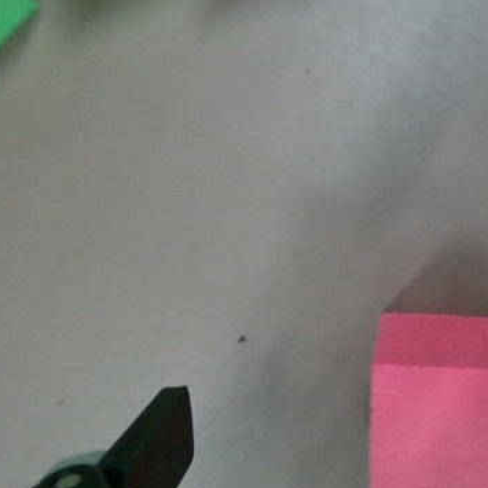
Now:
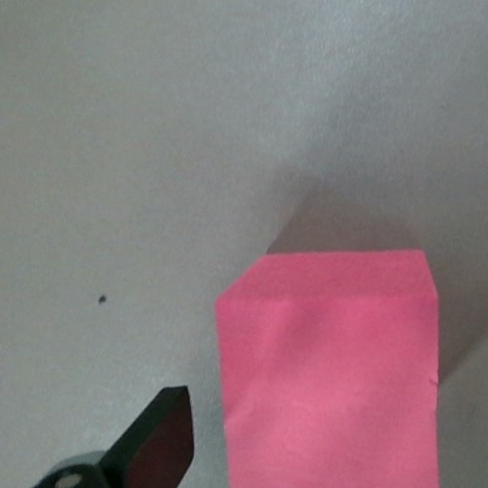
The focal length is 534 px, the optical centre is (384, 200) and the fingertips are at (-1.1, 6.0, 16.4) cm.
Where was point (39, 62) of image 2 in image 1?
[208, 140]
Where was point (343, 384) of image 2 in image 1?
[468, 437]
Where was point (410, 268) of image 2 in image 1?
out of view
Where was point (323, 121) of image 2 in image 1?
[442, 206]
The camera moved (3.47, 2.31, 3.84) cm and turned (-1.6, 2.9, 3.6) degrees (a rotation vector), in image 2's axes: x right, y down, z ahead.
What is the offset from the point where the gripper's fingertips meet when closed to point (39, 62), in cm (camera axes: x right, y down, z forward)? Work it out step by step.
Match in image 1: (208, 140)
Lens distortion: small
With the camera's turn undone = (208, 140) rotated by (1.6, -2.9, -3.6) degrees = (173, 136)
Shift in x = 173 - 39 = 134 px
Pixels from centre = 173 - 384 = -211 px
Depth = (focal length × move right - pixels from centre × move ahead) / shift = (534 × 3.47 - (-211) × 3.84) / 134 = (1852.98 - (-810.24)) / 134 = 2663.22 / 134 = 19.9 cm
Right of the camera ≈ -13.0 cm
Down from the camera ≈ -5.2 cm
From the fingertips = (right, down, depth) - fingertips = (-13.0, -5.2, 19.9) - (-1.1, 6.0, 16.4) = (-11.9, -11.2, 3.5) cm
Between the fingers? no
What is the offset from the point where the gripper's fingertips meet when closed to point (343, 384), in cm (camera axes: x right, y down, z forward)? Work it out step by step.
Match in image 1: (468, 437)
Lens distortion: small
With the camera's turn undone = (468, 437) rotated by (1.6, -2.9, -3.6) degrees = (454, 413)
Shift in x = 454 - 343 = 111 px
Pixels from centre = 454 - 384 = 70 px
Depth = (focal length × move right - pixels from centre × move ahead) / shift = (534 × 3.47 - 70 × 3.84) / 111 = (1852.98 - 268.8) / 111 = 1584.18 / 111 = 14.3 cm
Right of the camera = (x - centre x) × depth / focal length = (343 - 384) × 14.3 / 534 = -1.1 cm
Down from the camera = (y - centre y) × depth / focal length = (384 - 200) × 14.3 / 534 = 4.9 cm
From the fingertips = (right, down, depth) - fingertips = (-1.1, 4.9, 14.3) - (-1.1, 6.0, 16.4) = (0.0, -1.1, -2.1) cm
Between the fingers? maybe
